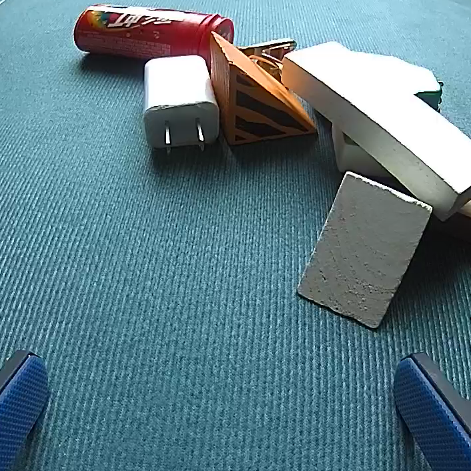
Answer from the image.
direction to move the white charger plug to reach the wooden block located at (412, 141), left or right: right
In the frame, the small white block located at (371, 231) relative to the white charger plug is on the right.
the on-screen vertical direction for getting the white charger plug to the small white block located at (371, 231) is down
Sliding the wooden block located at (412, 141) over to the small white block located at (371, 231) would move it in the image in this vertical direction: down.
